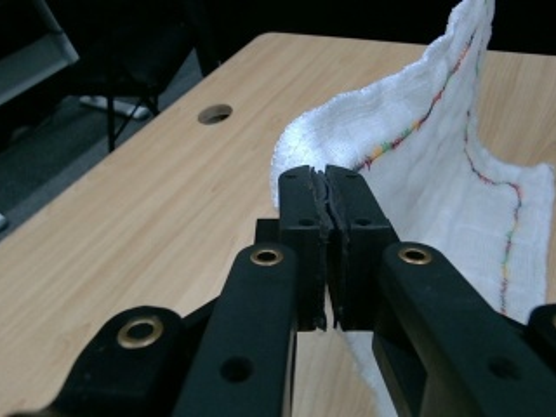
> Find the depth of the spot at pixel x=73, y=122. No need to be exact.
201cm
> The spot at pixel x=541, y=289 vs the spot at pixel x=136, y=325: is the first one farther from the camera? Yes or no?
yes
> the depth at the spot at pixel x=152, y=218? No need to be exact.
40cm
